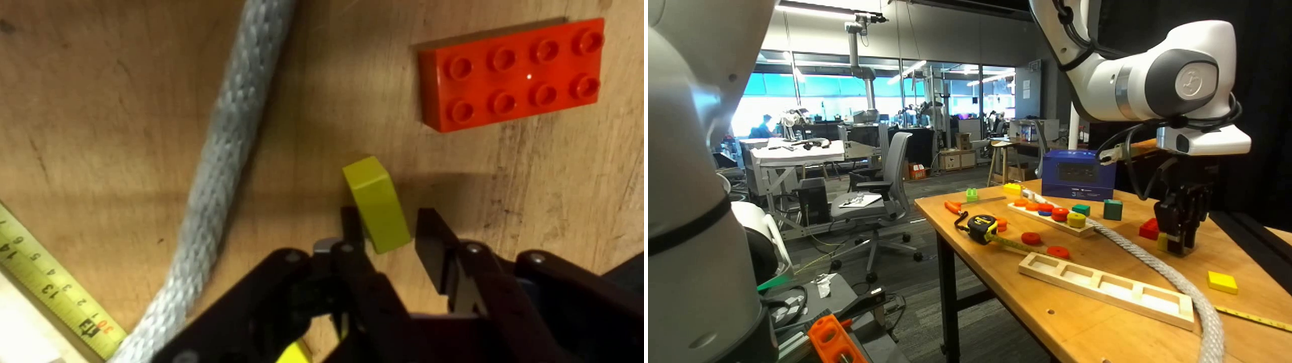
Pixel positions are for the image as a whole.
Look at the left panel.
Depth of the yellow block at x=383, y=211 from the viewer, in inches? 5.9
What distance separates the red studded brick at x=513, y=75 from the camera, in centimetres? 13.9
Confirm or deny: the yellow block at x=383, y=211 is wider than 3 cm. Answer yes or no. no
